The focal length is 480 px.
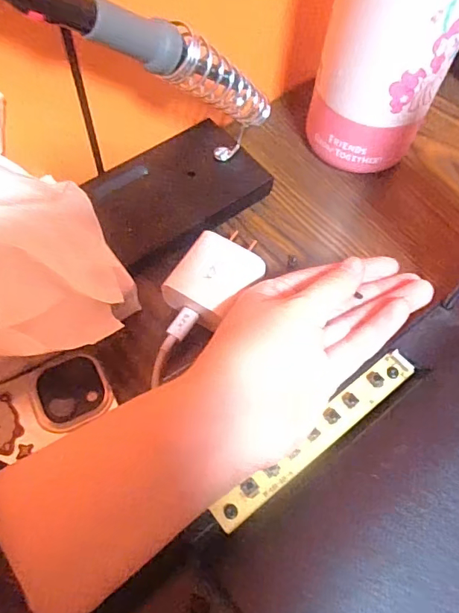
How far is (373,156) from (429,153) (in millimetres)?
66

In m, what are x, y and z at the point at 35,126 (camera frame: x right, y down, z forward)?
(-0.104, -0.096, 0.255)

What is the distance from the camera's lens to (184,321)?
25.1 centimetres

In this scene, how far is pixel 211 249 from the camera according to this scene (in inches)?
10.24

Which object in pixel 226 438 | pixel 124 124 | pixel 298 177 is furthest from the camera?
pixel 298 177

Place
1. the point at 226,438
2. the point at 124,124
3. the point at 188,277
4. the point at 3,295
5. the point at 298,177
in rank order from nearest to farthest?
the point at 226,438, the point at 3,295, the point at 188,277, the point at 124,124, the point at 298,177

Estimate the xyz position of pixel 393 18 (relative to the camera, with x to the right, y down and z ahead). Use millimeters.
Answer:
(79, -139, 230)

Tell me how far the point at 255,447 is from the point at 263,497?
43 millimetres

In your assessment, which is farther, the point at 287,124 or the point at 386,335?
the point at 287,124

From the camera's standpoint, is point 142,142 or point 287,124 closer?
point 142,142

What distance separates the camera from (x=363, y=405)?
236 millimetres

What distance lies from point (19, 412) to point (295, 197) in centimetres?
20.8

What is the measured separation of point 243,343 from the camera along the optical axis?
0.194m

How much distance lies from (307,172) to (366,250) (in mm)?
70

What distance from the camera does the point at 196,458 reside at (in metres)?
0.175

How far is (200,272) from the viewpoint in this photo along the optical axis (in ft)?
0.832

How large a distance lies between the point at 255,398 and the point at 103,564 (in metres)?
0.079

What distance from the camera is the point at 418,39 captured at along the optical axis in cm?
23.9

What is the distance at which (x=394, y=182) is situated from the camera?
1.090 feet

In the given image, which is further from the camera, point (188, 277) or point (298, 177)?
point (298, 177)

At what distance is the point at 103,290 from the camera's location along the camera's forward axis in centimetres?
23.1

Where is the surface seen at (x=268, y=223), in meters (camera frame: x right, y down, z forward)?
(0.025, -0.053, 0.303)

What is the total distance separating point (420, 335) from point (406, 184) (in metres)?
0.126
